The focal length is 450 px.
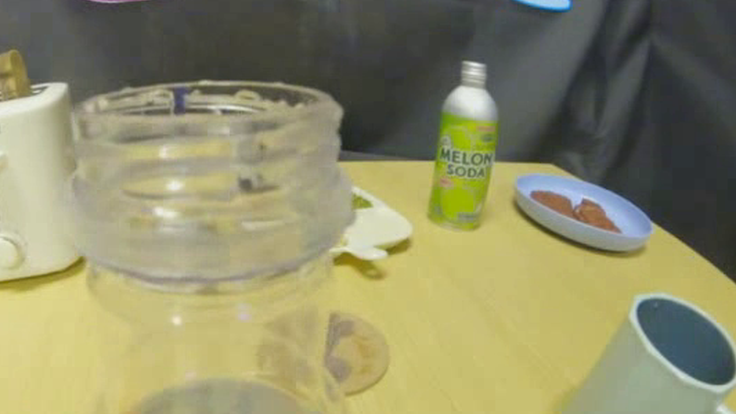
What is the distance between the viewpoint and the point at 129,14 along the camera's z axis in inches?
24.41

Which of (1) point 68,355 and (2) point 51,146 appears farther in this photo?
(2) point 51,146

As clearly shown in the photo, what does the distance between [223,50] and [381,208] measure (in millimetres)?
443

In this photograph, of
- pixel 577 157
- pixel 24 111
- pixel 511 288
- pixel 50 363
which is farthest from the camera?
pixel 577 157

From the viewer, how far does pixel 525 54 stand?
2.890ft

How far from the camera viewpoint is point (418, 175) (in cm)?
68.9

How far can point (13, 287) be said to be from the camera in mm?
284

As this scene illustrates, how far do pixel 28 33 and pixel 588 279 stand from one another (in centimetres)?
89.5

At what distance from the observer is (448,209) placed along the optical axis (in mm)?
496

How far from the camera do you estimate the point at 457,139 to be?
0.463m

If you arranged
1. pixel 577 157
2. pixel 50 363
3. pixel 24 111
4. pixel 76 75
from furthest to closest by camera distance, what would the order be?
pixel 577 157, pixel 76 75, pixel 24 111, pixel 50 363

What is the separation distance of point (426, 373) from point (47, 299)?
0.288 meters

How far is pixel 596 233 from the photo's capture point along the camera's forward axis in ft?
1.593

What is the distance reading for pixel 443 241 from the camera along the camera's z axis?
475 millimetres

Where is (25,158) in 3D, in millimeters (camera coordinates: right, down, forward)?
(-239, -49, 257)

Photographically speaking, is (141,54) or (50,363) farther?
(141,54)

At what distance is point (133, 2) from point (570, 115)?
914 mm

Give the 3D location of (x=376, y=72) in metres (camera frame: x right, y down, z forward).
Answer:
(0.030, -0.280, 0.804)

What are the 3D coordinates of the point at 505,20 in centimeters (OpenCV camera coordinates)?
(31.9, -44.2, 84.7)

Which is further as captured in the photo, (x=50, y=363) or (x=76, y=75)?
(x=76, y=75)

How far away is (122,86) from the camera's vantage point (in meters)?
0.661

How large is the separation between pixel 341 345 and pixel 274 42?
0.632 meters

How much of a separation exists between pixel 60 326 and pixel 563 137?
102.2 centimetres
